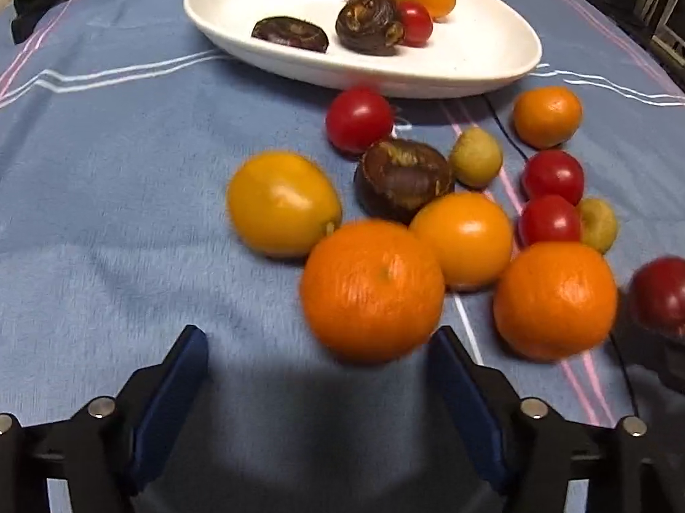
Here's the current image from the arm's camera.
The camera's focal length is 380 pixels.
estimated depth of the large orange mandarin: 9.8 centimeters
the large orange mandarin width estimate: 4.2 centimeters
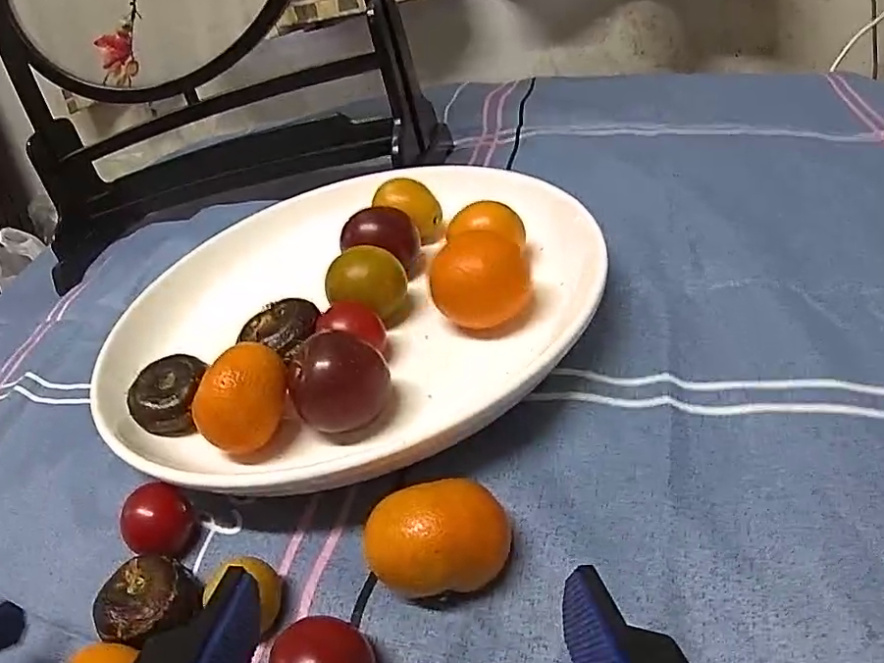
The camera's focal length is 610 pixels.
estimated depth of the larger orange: 16.2 centimeters
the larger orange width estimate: 4.3 centimeters
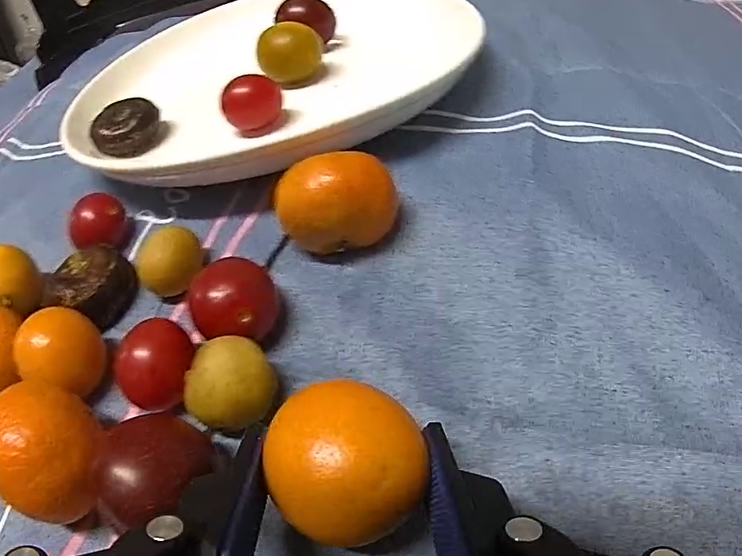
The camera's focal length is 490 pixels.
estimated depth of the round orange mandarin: 9.5 centimeters
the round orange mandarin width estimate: 3.6 centimeters
